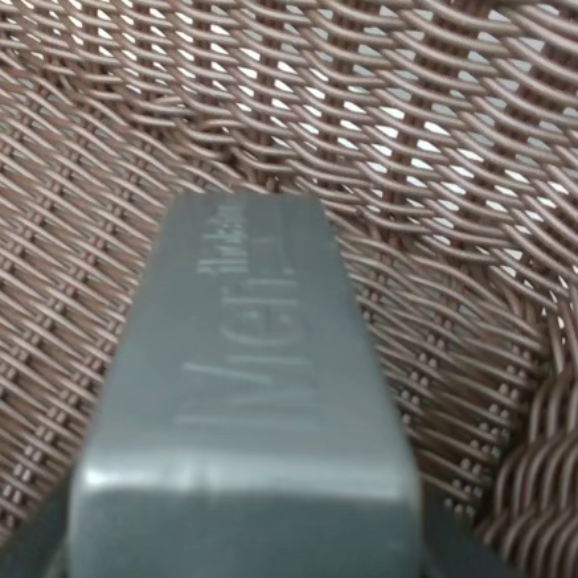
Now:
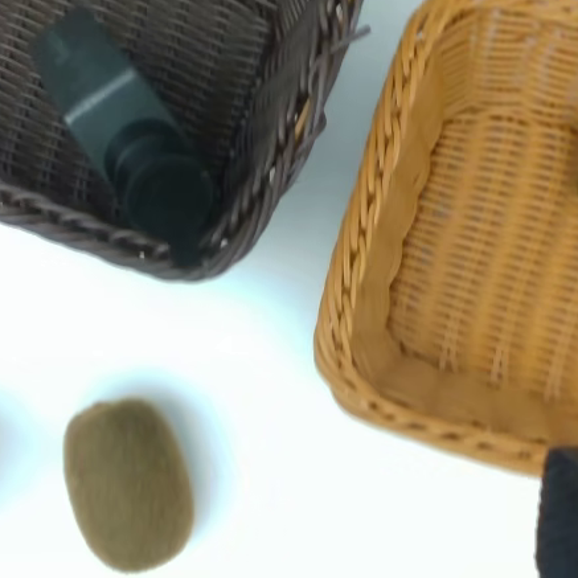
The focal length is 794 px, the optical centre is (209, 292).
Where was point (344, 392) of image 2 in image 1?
out of view
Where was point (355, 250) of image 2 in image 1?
out of view
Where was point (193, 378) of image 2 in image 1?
out of view
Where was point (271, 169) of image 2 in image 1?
out of view
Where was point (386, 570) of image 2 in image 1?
out of view
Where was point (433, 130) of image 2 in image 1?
out of view
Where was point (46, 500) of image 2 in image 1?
out of view
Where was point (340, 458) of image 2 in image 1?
out of view
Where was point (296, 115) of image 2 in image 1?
out of view
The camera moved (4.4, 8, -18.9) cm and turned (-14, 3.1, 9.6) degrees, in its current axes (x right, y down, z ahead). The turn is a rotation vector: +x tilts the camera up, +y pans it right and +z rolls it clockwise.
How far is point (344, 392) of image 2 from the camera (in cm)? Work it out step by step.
Match in image 1: out of view, so can't triangulate
Depth ≈ 31.7 cm
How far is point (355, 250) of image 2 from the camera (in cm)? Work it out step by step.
Match in image 1: out of view, so can't triangulate
Depth ≈ 32.2 cm
